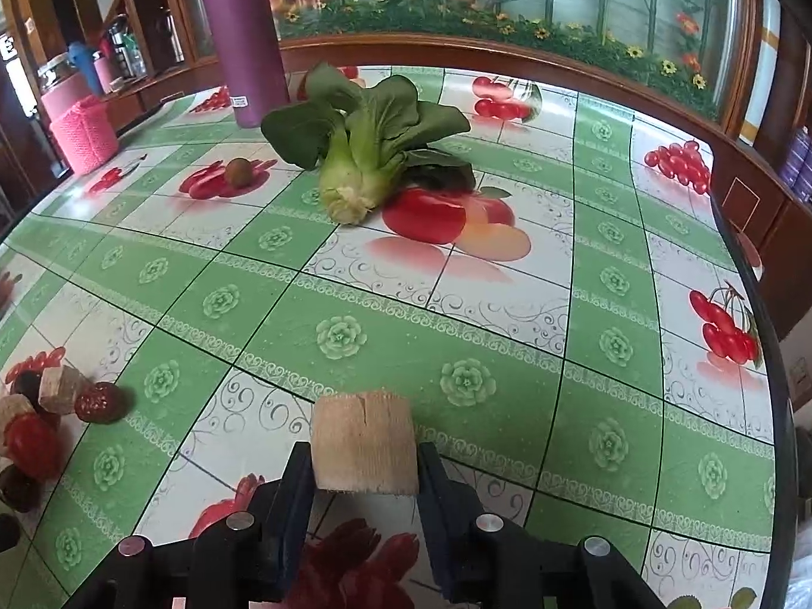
**Question:** Looking at the picture, what's the actual width of the tan block, in meters?
**Answer:** 0.029

**Question:** Which is closest to the camera between the tan block and the leafy green bok choy?
**Answer:** tan block

